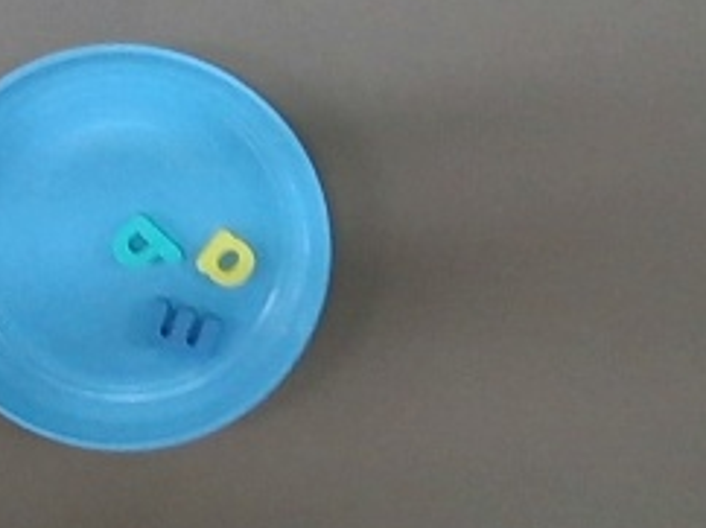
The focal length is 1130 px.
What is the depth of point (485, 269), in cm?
56.8
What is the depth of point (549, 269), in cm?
56.9
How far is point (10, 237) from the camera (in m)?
0.55
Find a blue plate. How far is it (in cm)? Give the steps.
Location: (77, 196)
Edges: (119, 45), (119, 447)
Span in pixels = 447 - 45 = 402 px
Physical span ≈ 19.7 cm
Distance from the camera = focal length × physical span / span in pixels = 1130 × 19.7 / 402 = 55.4 cm
